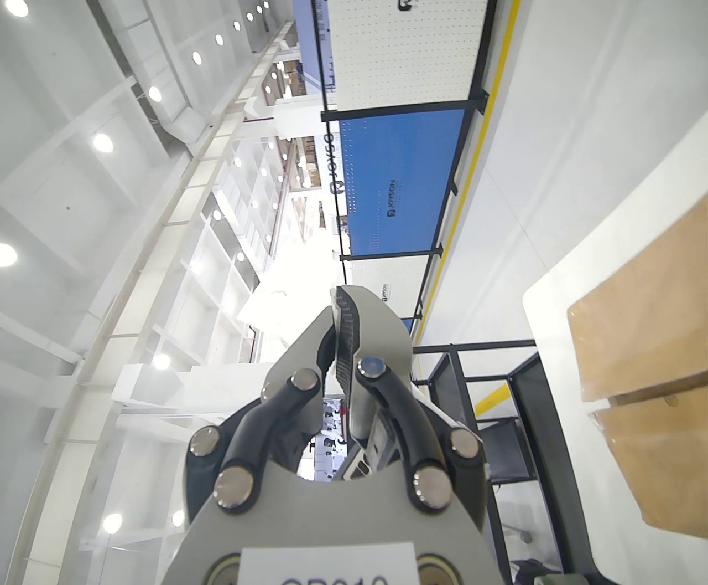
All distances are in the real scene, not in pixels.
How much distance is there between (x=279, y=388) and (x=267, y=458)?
0.066 feet

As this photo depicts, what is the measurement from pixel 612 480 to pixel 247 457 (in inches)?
27.25

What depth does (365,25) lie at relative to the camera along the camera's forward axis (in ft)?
5.053

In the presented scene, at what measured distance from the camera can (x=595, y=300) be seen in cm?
29.0

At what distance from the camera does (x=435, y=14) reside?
57.98 inches

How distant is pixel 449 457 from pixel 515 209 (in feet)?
6.749

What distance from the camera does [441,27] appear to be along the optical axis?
152.4 centimetres

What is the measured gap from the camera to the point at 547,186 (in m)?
1.373

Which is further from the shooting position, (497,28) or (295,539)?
(497,28)

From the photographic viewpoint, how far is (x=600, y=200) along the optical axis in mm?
1047

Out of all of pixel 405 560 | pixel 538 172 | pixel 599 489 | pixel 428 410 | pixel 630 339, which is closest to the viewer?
pixel 405 560

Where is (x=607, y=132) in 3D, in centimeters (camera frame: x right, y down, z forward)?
(108.6, -66.4, 96.4)

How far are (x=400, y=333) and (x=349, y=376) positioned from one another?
0.084 feet

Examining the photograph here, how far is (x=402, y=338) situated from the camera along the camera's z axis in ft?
0.320

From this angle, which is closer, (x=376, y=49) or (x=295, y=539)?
(x=295, y=539)

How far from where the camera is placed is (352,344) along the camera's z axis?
9.9 centimetres

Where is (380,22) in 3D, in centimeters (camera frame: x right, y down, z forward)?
(24.0, -168.6, 152.3)

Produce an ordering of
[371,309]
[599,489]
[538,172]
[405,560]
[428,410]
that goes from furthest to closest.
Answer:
[538,172] → [599,489] → [371,309] → [428,410] → [405,560]

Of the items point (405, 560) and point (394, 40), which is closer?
point (405, 560)

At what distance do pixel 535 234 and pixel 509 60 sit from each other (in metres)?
1.144

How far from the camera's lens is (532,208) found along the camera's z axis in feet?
4.977

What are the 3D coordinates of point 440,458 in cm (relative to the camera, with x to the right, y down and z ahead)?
(2.3, 3.8, 6.1)

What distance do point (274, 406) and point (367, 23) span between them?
2.262 m
